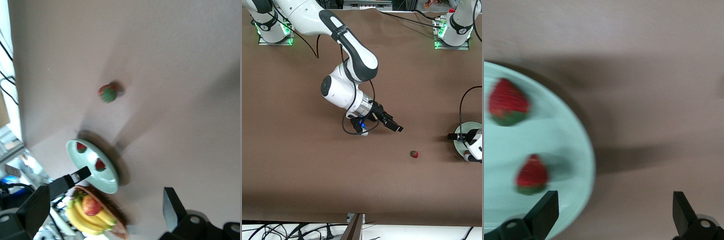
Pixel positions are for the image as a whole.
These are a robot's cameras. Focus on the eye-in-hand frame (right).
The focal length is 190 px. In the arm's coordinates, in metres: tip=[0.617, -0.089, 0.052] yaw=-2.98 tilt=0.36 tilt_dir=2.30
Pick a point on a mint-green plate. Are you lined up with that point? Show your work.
Mint-green plate: pixel (574, 144)
Going straight down, the gripper lands at: (608, 159)
Error right in the picture ≈ -0.033 m
Error up in the picture ≈ 0.029 m
Picture right, in the arm's axes = (cos(yaw), sin(yaw)) = (cos(-2.98), sin(-2.98)) = (-0.987, -0.161)
Picture up, in the arm's axes = (-sin(yaw), cos(yaw)) = (0.161, -0.987)
Move = error right × picture right + error up × picture up = -0.033 × (-0.987, -0.161) + 0.029 × (0.161, -0.987) = (0.037, -0.023) m
Target = tip + move = (0.617, -0.089) + (0.037, -0.023) = (0.654, -0.112) m
Length of the move = √(0.037² + (-0.023)²) = 0.044 m
Lined up (within 0.02 m)? 0.044 ≥ 0.02, so no
